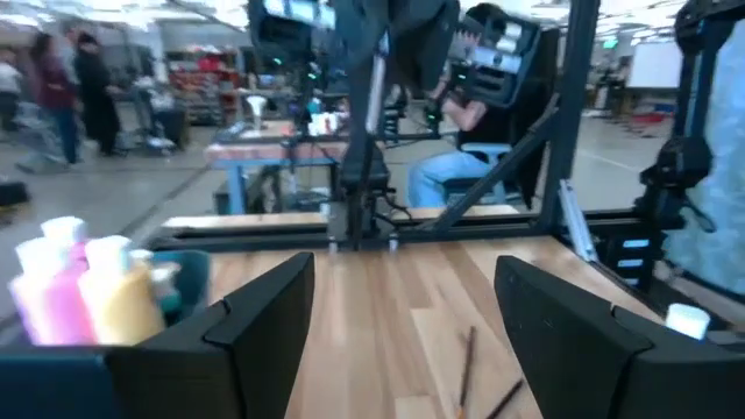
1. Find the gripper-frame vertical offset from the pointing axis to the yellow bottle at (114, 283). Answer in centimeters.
Down 10.2 centimeters
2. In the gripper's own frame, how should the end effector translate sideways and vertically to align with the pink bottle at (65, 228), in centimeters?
Left 28.9 centimeters, then down 7.3 centimeters
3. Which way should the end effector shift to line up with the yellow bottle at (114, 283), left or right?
Left
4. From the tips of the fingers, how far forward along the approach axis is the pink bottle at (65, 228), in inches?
8.4 inches
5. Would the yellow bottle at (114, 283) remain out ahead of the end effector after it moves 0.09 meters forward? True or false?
True
